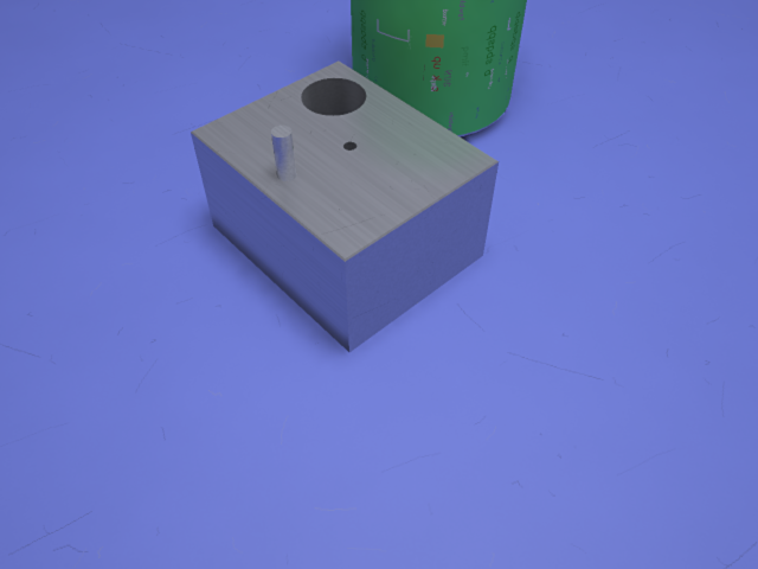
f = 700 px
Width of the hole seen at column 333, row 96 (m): 0.024
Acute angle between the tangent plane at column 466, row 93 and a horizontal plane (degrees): 90
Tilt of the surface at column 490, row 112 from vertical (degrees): 0
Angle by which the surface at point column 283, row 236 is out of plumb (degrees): 0
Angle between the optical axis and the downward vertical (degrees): 41
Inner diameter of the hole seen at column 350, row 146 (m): 0.005
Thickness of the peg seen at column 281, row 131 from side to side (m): 0.006
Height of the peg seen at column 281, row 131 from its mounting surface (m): 0.017
